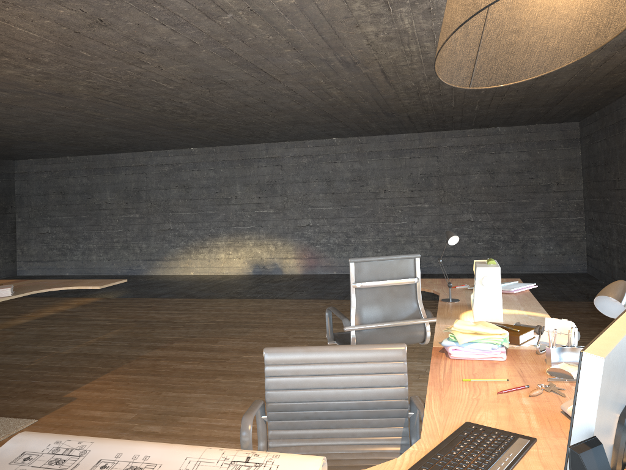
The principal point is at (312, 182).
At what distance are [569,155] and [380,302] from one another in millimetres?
7493

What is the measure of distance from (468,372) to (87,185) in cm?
1129

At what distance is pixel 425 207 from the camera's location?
9.92 m

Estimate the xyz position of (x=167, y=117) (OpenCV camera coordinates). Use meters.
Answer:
(-1.93, -0.85, 7.14)

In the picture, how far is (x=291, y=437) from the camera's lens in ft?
6.03

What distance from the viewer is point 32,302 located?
807 centimetres

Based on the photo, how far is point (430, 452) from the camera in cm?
129

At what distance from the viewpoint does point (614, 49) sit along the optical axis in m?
4.55

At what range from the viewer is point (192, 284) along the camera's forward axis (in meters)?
9.69

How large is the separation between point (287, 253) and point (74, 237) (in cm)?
486

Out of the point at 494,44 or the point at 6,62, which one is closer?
the point at 494,44

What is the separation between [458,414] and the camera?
1.52m

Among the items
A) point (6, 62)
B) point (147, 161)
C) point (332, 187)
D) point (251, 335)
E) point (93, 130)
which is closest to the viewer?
point (6, 62)

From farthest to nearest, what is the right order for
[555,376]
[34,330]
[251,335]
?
[34,330] > [251,335] > [555,376]

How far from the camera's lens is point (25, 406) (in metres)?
3.76

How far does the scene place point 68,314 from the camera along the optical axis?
23.0 ft

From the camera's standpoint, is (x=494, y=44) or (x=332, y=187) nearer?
(x=494, y=44)

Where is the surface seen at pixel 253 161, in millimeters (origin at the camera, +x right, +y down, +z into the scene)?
(-1192, -413, 10794)

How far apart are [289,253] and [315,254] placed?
531 mm

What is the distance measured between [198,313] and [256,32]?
416 cm

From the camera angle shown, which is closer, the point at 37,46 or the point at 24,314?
the point at 37,46

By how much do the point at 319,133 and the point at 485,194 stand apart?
316 centimetres

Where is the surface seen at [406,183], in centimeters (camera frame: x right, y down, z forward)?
(174, 3, 1002)
